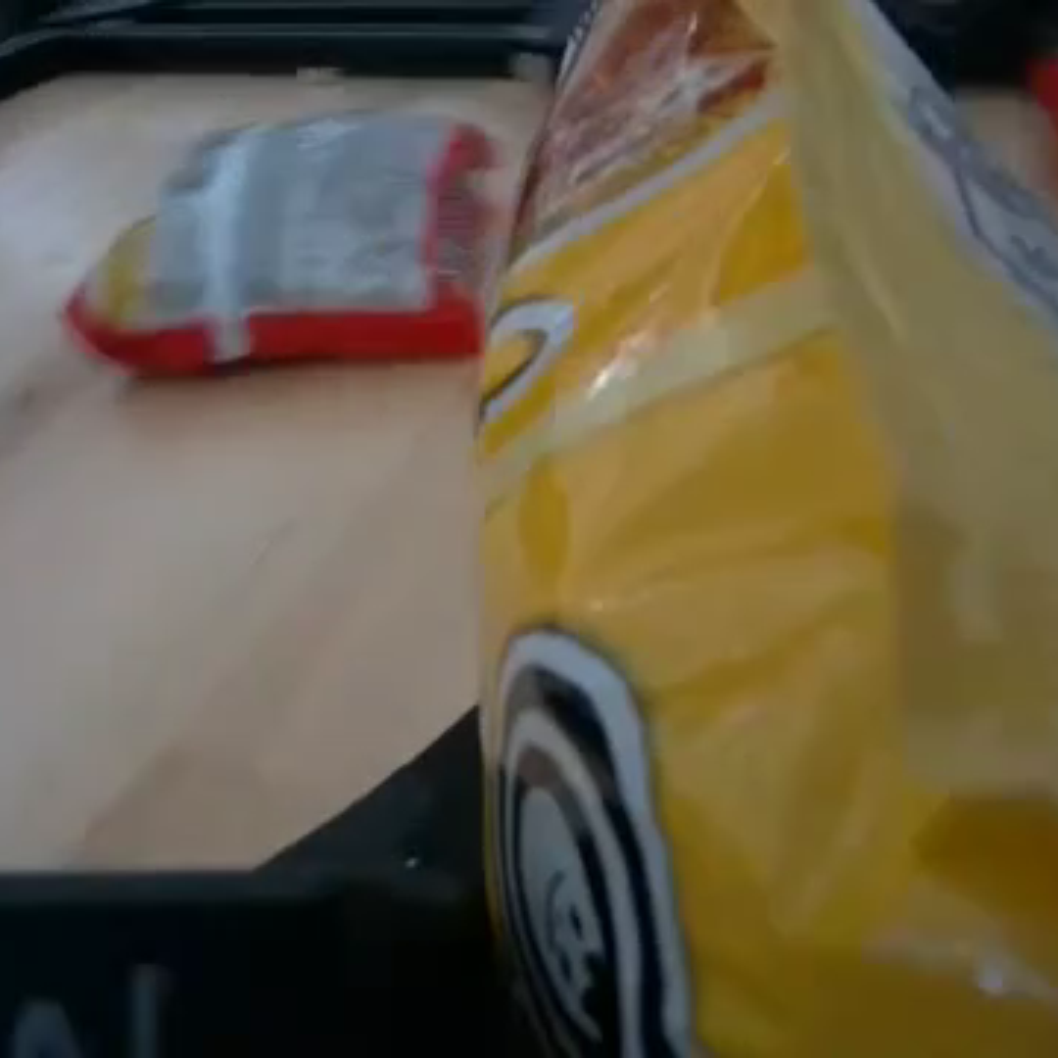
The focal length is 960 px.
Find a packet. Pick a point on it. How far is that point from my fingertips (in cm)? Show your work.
Where the fingertips would meet: at (722, 705), depth ≈ 11.0 cm
Packet: at (304, 260), depth ≈ 27.7 cm
Ahead = object depth - fingertip depth = 27.7 - 11.0 = 16.7 cm
Right of the fingertips ≈ -10.6 cm
Down from the fingertips ≈ -10.1 cm
Total distance = √(ahead² + right² + down²) = √(16.7² + (-10.6)² + (-10.1)²) = 22.2 cm
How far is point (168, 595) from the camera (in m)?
0.223
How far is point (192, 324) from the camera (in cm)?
27.1
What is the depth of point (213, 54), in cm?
51.8
